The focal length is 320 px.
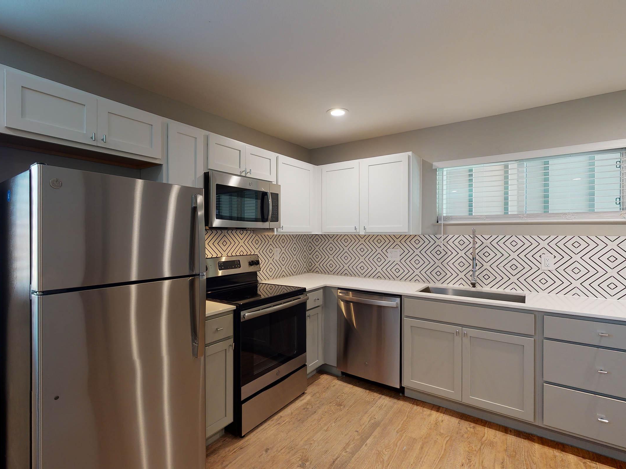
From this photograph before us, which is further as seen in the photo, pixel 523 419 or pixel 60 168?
pixel 523 419

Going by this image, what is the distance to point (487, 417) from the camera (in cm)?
249

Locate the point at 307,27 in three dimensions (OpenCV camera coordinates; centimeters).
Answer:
(-3, -107, 168)

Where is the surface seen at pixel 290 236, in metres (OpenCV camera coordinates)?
(-0.27, 0.02, 3.81)

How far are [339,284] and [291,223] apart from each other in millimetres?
769

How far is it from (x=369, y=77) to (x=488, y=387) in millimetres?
2407

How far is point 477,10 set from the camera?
60.8 inches

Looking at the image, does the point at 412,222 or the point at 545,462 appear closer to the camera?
the point at 545,462

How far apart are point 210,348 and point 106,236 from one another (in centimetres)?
97

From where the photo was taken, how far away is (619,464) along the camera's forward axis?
6.62 ft

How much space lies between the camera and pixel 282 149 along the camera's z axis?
3718mm

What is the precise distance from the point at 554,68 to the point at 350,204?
1.91 metres

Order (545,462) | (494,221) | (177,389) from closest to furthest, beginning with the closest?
(177,389) → (545,462) → (494,221)

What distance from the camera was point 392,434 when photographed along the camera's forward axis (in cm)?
232

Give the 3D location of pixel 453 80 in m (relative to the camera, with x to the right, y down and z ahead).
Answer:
(0.98, -1.08, 2.26)

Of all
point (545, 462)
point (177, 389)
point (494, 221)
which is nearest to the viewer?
point (177, 389)

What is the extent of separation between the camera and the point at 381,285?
312cm

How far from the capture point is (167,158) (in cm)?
217

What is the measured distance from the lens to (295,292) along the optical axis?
2.75m

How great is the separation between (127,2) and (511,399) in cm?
330

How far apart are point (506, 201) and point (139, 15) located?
300 centimetres

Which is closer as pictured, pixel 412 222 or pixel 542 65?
pixel 542 65

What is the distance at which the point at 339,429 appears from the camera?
7.74 feet
